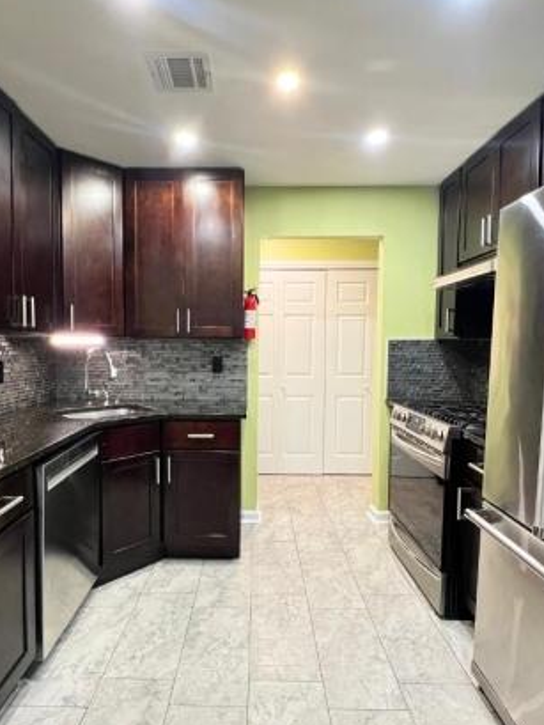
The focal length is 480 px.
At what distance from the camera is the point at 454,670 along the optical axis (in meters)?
2.03

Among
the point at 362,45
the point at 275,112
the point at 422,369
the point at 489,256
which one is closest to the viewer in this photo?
the point at 362,45

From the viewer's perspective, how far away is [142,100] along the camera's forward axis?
2160 millimetres

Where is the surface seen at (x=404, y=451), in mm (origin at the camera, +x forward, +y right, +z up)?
(2945, 800, -542)

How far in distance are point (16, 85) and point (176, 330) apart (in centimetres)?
154

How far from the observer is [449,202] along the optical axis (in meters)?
3.31

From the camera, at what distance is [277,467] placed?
5.00 meters

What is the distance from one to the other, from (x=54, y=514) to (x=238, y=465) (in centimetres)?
122

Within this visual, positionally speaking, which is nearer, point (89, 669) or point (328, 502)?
point (89, 669)

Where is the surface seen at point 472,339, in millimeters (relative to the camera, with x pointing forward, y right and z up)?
(3281, 1329, 150)

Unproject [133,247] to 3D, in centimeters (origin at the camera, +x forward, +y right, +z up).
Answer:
(309, -91, 75)

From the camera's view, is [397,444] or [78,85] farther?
[397,444]

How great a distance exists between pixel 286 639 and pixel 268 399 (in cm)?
289

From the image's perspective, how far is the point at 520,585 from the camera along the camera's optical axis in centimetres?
164

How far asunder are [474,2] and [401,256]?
6.63 feet

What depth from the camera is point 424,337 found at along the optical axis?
11.8ft

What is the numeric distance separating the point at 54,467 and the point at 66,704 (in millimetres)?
884

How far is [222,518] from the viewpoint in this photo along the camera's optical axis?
116 inches

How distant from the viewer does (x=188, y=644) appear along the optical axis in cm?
211

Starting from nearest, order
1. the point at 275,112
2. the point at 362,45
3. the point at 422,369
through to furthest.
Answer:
the point at 362,45, the point at 275,112, the point at 422,369

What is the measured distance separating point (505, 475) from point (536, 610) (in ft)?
1.39

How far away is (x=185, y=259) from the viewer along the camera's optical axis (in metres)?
3.11

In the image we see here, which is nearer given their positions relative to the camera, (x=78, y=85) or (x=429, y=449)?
(x=78, y=85)
